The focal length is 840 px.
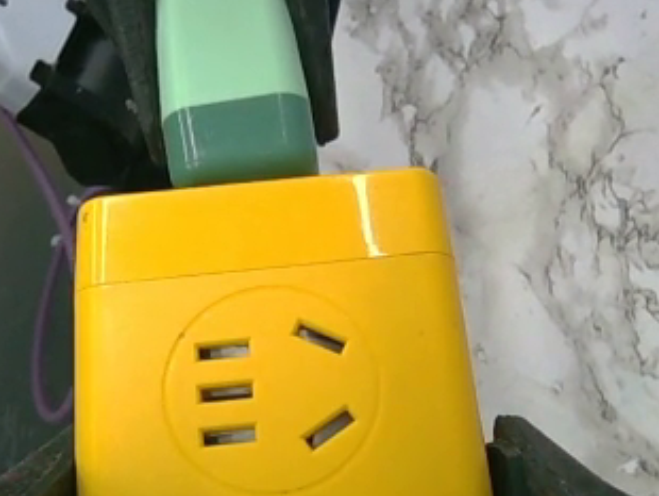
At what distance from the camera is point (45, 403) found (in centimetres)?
55.6

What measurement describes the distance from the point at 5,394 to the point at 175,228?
0.510 metres

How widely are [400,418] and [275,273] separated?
2.8 centimetres

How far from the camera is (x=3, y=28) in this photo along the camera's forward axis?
45.7 centimetres

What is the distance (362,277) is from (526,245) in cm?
34.3

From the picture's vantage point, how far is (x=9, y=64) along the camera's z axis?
46.1 centimetres

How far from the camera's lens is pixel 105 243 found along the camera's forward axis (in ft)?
0.416

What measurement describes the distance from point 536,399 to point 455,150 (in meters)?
0.172

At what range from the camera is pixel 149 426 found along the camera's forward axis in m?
0.115

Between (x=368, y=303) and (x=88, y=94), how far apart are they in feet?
1.284

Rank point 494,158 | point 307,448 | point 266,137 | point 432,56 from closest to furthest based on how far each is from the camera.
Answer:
point 307,448 → point 266,137 → point 494,158 → point 432,56

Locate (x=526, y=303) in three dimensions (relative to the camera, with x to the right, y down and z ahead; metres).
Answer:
(0.103, 0.029, 0.434)

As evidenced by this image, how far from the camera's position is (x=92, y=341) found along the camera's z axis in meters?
0.121

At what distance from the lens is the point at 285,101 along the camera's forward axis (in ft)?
0.492

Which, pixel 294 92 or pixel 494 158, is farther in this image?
pixel 494 158

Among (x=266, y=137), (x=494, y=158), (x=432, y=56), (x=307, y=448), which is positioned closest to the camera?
(x=307, y=448)

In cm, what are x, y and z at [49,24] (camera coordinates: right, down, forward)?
(-15.3, -12.2, 47.1)

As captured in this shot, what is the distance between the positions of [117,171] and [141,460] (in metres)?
0.427

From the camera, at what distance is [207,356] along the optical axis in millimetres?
121

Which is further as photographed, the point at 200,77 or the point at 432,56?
the point at 432,56

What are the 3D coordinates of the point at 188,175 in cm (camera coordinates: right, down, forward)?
(-2.5, -1.2, 14.7)

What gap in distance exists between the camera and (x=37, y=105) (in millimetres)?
480

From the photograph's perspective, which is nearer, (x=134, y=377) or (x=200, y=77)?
(x=134, y=377)
